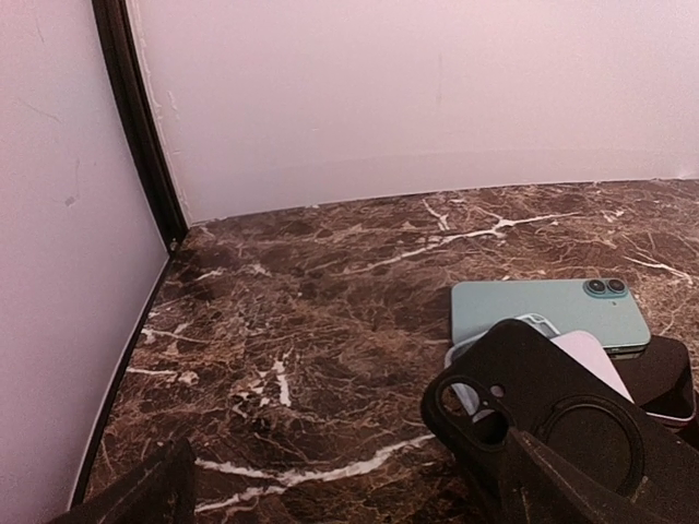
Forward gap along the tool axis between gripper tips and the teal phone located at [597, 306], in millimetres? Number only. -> 131
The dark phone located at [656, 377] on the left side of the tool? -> no
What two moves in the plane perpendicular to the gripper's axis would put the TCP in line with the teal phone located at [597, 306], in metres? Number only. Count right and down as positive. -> +0.181, +0.032
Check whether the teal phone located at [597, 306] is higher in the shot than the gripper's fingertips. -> yes
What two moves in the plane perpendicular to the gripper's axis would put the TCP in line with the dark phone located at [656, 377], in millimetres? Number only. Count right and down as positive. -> +202, +51
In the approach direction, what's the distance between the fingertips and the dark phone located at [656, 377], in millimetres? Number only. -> 69
